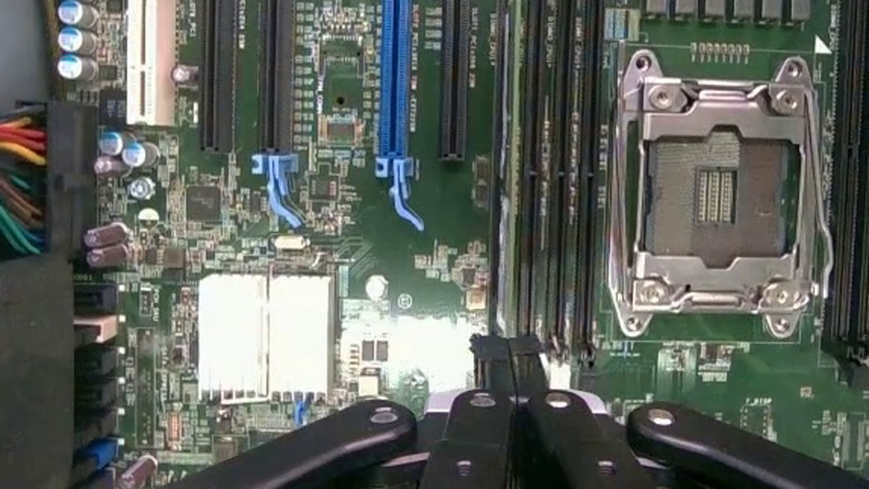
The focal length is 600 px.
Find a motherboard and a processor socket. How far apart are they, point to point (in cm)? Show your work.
Motherboard: pixel (583, 76), depth ≈ 21.2 cm
Processor socket: pixel (715, 182), depth ≈ 21.5 cm
Difference across the image ≈ 6.1 cm
Depth difference = 21.5 - 21.2 = 0.3 cm
Total distance = sqrt(difference across the image^2 + depth difference^2) = sqrt(6.1^2 + 0.3^2) = 6.1 cm
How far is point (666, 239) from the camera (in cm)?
21.5
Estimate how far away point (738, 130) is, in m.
0.212
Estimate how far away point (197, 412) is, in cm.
21.3
